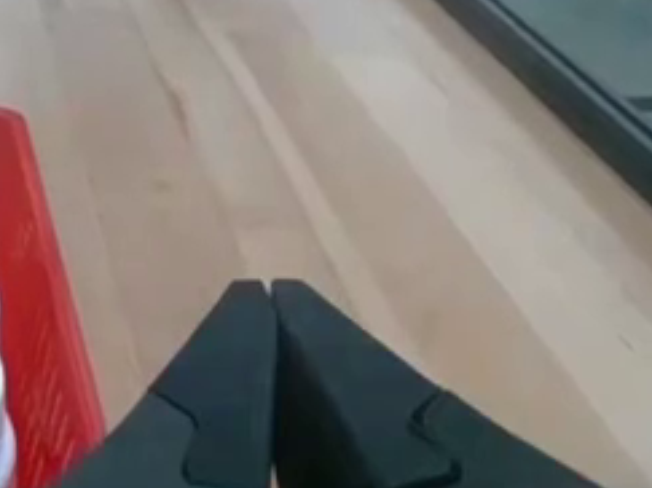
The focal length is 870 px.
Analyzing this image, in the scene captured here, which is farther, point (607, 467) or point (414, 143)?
point (414, 143)

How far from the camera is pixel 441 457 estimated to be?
0.221 feet

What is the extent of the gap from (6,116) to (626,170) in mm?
280

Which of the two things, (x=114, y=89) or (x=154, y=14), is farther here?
(x=154, y=14)

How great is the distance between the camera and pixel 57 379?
7.63 inches

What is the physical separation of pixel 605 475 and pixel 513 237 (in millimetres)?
115

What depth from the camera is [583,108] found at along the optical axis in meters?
0.436

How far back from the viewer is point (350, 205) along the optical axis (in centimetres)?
35.3

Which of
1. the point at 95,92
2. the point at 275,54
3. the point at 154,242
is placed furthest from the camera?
the point at 275,54

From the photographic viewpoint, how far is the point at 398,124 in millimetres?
412

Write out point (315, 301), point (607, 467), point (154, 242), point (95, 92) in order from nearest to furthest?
1. point (315, 301)
2. point (607, 467)
3. point (154, 242)
4. point (95, 92)

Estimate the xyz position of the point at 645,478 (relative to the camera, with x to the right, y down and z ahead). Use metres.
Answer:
(0.090, 0.067, 0.271)

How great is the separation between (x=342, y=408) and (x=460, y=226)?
0.943ft

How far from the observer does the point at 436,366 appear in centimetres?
29.1

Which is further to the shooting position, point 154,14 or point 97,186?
point 154,14

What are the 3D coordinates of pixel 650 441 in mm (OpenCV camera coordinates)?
(96, 59, 285)

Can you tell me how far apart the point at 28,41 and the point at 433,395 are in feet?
1.226

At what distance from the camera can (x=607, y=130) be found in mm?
424

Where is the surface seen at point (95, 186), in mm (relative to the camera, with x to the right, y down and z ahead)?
(-89, -22, 327)

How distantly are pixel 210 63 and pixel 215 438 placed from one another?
1.222ft

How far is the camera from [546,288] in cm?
33.7

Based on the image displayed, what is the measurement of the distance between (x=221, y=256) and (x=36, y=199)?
0.322ft

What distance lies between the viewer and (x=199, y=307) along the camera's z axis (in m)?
0.290
